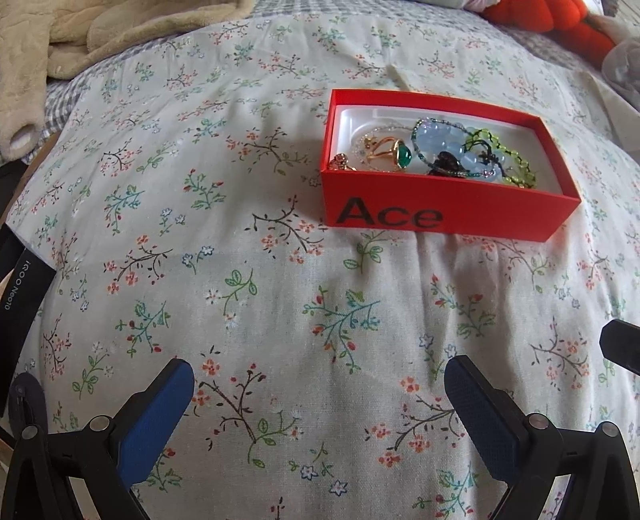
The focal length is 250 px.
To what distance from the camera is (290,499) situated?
12.1 cm

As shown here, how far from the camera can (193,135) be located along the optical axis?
0.823ft

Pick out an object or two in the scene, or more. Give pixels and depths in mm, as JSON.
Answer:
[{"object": "red box", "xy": [440, 212], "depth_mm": 177}]

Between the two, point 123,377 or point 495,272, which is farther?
point 495,272

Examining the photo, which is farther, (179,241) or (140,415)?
(179,241)

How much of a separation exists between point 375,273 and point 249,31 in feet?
1.34

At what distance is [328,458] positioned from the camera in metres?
0.13

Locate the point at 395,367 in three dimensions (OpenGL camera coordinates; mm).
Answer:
(43, -57, -159)

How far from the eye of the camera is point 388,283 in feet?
0.60

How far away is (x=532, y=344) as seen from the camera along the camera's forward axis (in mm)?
155

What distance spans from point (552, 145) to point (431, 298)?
15.8 centimetres

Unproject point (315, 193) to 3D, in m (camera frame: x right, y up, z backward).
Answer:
(-0.004, 0.057, -0.216)

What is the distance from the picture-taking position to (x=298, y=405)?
14.9 centimetres

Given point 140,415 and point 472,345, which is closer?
point 140,415

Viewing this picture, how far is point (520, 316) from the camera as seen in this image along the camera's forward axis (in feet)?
0.54

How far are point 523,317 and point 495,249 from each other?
0.06 meters

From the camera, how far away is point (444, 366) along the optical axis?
0.520 feet

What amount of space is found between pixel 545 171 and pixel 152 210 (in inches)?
12.43
